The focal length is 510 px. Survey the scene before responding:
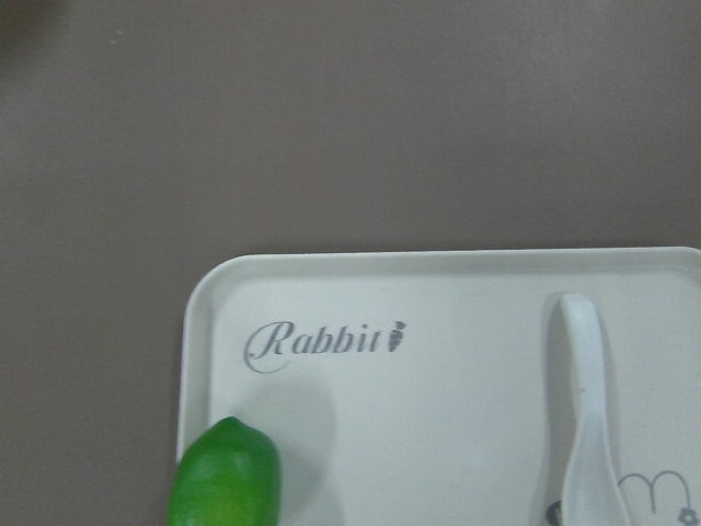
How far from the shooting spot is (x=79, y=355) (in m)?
0.270

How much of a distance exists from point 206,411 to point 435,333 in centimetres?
12.9

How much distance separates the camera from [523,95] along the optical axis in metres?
0.311

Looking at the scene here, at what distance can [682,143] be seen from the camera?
31.1cm

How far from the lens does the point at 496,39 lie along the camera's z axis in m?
0.317

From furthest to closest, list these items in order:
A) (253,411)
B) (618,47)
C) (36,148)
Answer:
(618,47), (36,148), (253,411)

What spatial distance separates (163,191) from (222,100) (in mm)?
64

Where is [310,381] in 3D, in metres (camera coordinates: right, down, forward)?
(-0.022, 0.062, 0.272)

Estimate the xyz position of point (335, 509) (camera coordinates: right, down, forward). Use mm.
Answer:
(-8, 124, 261)

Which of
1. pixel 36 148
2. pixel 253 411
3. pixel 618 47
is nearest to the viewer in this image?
pixel 253 411

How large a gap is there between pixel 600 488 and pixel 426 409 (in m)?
0.095

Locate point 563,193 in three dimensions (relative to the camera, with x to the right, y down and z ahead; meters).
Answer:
(0.126, -0.043, 0.301)

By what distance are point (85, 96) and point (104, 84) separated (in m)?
0.013

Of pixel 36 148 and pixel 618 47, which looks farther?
pixel 618 47

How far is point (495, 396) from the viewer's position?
27.6cm

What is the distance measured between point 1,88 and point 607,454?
1.285 feet

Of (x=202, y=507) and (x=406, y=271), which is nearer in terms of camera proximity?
(x=202, y=507)

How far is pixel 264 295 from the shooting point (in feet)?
0.917

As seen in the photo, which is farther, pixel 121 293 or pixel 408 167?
pixel 408 167

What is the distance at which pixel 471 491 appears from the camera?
0.871 ft

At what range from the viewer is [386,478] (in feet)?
0.869

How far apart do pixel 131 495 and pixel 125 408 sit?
0.144ft

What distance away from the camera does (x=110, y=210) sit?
0.285 metres
